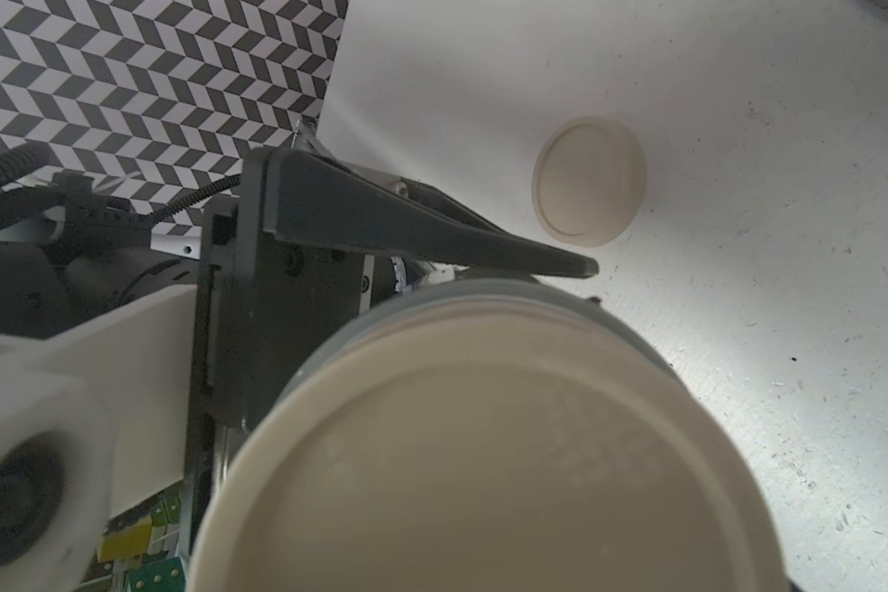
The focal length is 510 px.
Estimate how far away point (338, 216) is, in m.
0.124
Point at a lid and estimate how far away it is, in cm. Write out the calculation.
Pixel: (486, 542)
Edges: (206, 516), (769, 516)
Apparent size = 769 - 206 = 563 px
Physical size ≈ 6.9 cm
Distance = focal length · physical size / apparent size = 510 · 6.9 / 563 = 6.3 cm
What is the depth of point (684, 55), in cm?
30.9
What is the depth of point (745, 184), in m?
0.282
